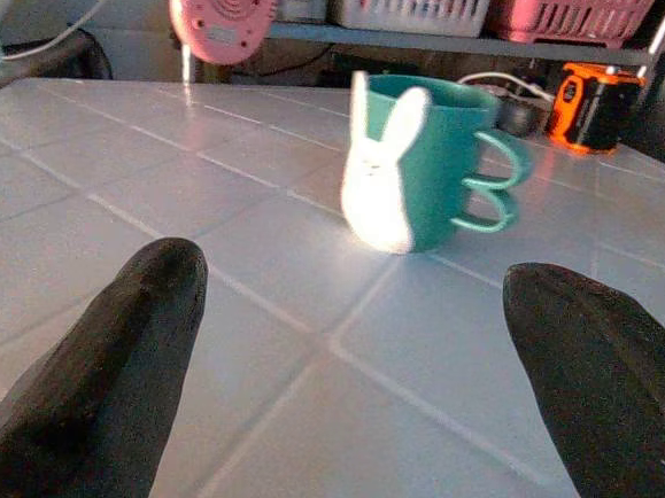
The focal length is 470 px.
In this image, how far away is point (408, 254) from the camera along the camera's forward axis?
298 millimetres

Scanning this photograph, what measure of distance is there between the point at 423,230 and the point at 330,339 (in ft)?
0.296

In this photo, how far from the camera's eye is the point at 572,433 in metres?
0.078

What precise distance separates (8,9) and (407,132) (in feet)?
2.216

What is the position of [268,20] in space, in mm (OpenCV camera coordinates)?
(-85, -303, 606)

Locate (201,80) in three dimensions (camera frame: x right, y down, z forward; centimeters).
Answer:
(-19.3, -24.8, 67.8)

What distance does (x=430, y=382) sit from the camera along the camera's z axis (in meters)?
0.207

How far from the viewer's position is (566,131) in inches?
21.58

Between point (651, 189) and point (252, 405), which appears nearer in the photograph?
point (252, 405)

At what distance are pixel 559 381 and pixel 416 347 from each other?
14.6 cm

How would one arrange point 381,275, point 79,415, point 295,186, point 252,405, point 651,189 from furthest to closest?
point 651,189 > point 295,186 > point 381,275 > point 252,405 > point 79,415

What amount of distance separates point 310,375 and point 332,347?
21 millimetres

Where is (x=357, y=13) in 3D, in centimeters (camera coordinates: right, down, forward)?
(3.5, -33.3, 64.8)

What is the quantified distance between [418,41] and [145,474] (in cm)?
71.6

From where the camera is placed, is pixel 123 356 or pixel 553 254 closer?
pixel 123 356

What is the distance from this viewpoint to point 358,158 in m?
0.270

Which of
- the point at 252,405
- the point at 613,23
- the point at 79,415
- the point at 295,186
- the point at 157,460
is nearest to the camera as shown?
the point at 79,415

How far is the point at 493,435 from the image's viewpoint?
7.34 inches

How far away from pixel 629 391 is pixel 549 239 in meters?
0.295

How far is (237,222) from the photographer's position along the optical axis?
12.52 inches

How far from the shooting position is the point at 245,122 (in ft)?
1.702

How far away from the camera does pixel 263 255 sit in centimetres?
28.5

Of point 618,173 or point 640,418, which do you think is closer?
point 640,418
